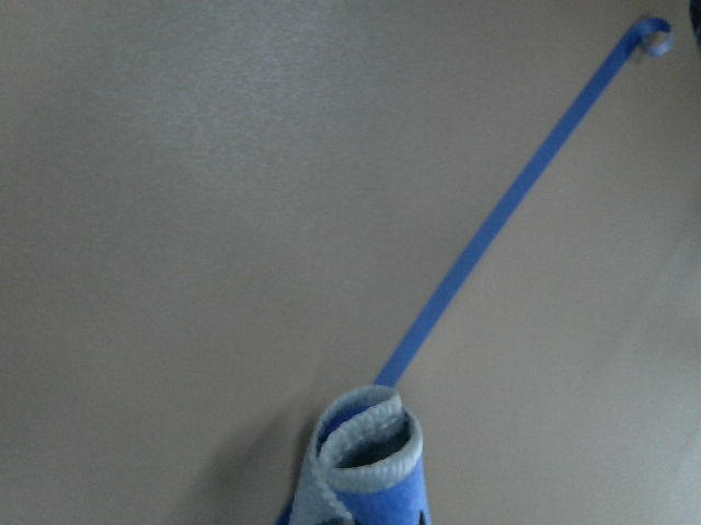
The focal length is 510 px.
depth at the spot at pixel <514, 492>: 27 cm.
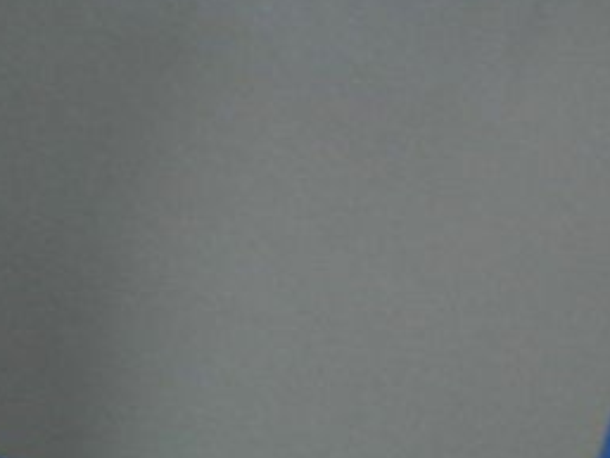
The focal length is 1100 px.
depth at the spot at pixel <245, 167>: 36 cm.
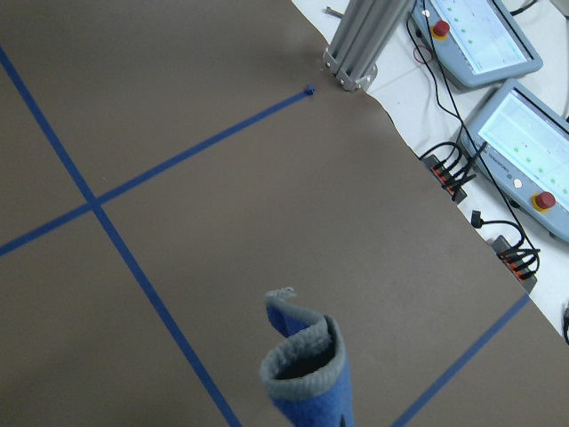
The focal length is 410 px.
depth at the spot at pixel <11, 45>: 51 cm.
